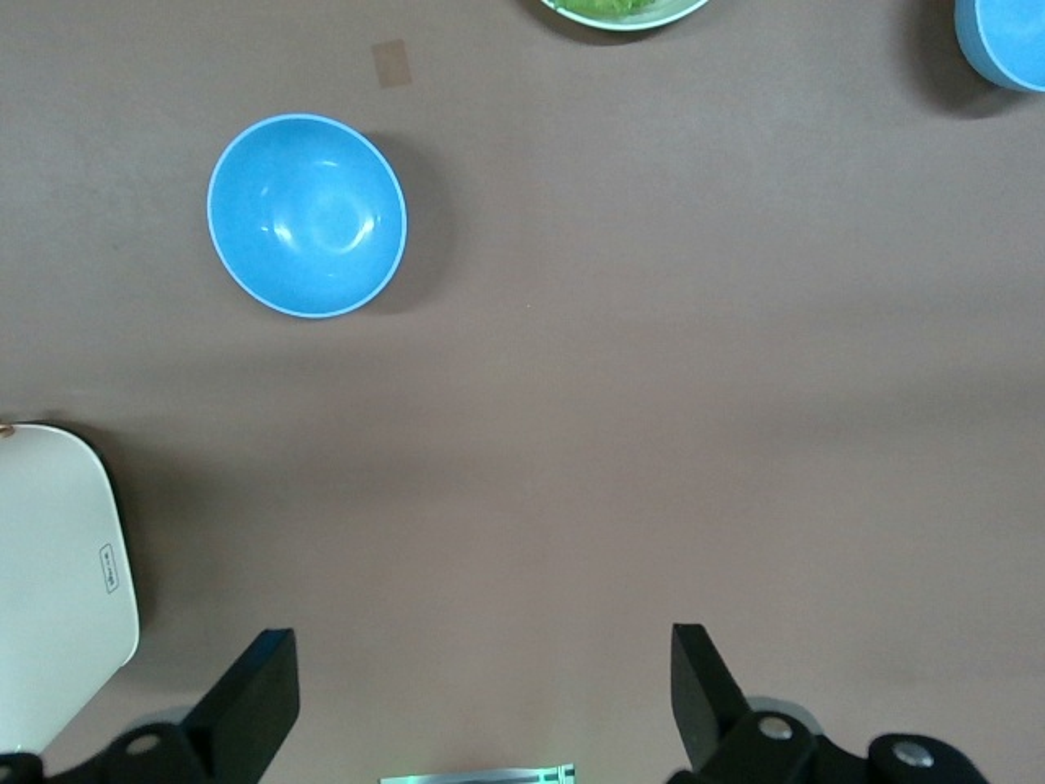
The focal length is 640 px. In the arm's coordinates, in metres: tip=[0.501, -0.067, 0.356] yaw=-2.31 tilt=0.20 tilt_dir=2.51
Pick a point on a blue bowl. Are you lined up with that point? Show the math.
Blue bowl: at (306, 204)
Spot straight below the gripper: (504, 350)
Offset right in the image ≈ -0.142 m
Offset up in the image ≈ 0.117 m
Image right, in the arm's axes = (cos(yaw), sin(yaw)) = (cos(-2.31), sin(-2.31)) = (-0.674, -0.739)
Image up, in the arm's axes = (-sin(yaw), cos(yaw)) = (0.739, -0.674)
Move = offset right × image right + offset up × image up = -0.142 × (-0.674, -0.739) + 0.117 × (0.739, -0.674) = (0.182, 0.026) m
Target = tip + move = (0.501, -0.067) + (0.182, 0.026) = (0.683, -0.041) m
Distance to move = √(0.182² + 0.026²) = 0.184 m
Lined up (within 0.02 m)? 0.184 ≥ 0.02, so no
